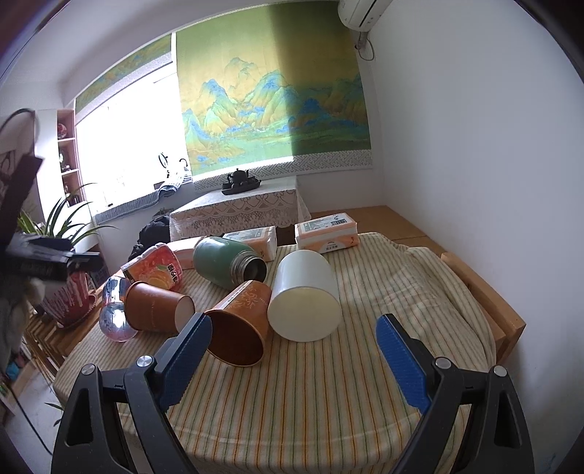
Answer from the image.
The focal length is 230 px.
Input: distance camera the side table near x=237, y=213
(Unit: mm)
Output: 1107 mm
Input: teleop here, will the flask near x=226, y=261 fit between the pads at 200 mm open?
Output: Yep
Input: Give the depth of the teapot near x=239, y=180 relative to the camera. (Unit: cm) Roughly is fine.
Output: 130 cm
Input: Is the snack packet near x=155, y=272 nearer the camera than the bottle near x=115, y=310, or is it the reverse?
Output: The bottle
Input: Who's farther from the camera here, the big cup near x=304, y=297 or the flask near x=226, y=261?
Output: The flask
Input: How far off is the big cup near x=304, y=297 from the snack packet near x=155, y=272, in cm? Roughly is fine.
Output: 27 cm
